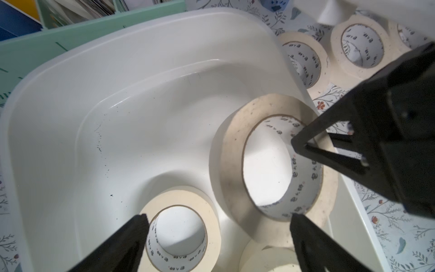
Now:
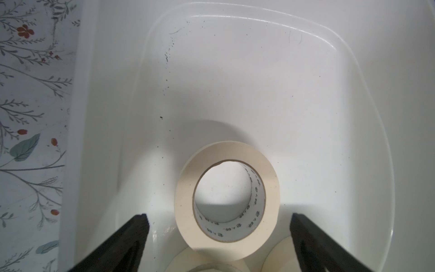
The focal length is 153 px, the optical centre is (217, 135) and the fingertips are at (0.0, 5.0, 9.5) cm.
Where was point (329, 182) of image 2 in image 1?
[268, 177]
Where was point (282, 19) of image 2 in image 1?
[176, 73]
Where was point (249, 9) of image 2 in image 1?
[147, 81]
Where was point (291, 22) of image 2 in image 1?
[184, 71]
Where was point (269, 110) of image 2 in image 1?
[194, 145]
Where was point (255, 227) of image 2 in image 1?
[205, 250]
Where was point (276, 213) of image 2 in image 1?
[218, 232]
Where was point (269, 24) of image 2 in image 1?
[169, 82]
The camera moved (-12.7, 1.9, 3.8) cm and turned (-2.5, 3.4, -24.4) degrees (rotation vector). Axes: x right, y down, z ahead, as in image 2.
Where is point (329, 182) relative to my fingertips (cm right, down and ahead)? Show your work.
In image 1: (268, 177)
Lens distortion: small
With the camera's turn undone = (268, 177) rotated by (2.5, -3.4, 24.4) degrees = (238, 184)
Shift in x = 238 - 329 = -91 px
Pixels from centre = 238 - 217 = 21 px
Depth = (focal length * move right - pixels from centre * move ahead) / shift = (153 * (-12.7) - 21 * 3.8) / (-91) = (-1943.1 - 79.8) / (-91) = -2022.9 / (-91) = 22.2 cm
Right of the camera ≈ 16.4 cm
Down from the camera ≈ 6.4 cm
From the fingertips = (right, down, depth) - fingertips = (16.4, 6.4, 22.2) - (0.0, 5.0, 9.5) = (16.4, 1.4, 12.7) cm
Is that point where the fingertips would close? no
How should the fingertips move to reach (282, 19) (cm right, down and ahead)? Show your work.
In image 1: (176, 73)
Lens distortion: small
With the camera's turn undone = (176, 73) rotated by (2.5, -3.4, 24.4) degrees = (197, 51)
Shift in x = 197 - 282 = -85 px
Pixels from centre = 197 - 217 = -20 px
Depth = (focal length * move right - pixels from centre * move ahead) / shift = (153 * (-12.7) - (-20) * 3.8) / (-85) = (-1943.1 - (-76)) / (-85) = -1867.1 / (-85) = 22.0 cm
Right of the camera ≈ 9.3 cm
Down from the camera ≈ -15.7 cm
From the fingertips = (right, down, depth) - fingertips = (9.3, -15.7, 22.0) - (0.0, 5.0, 9.5) = (9.3, -20.7, 12.5) cm
Is that point where the fingertips would close? no
